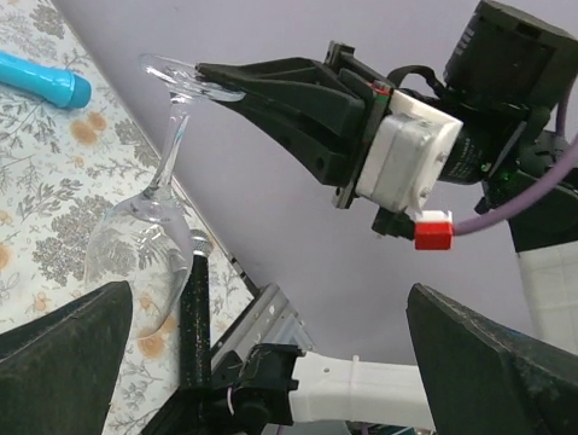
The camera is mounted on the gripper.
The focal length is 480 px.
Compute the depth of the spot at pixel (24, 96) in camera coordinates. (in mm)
598 millimeters
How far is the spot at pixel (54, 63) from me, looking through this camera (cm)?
67.1 centimeters
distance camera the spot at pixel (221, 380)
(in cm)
61.9 centimeters
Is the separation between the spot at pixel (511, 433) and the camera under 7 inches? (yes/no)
yes
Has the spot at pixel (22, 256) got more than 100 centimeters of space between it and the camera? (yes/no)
no
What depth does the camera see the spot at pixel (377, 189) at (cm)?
23.6 centimeters
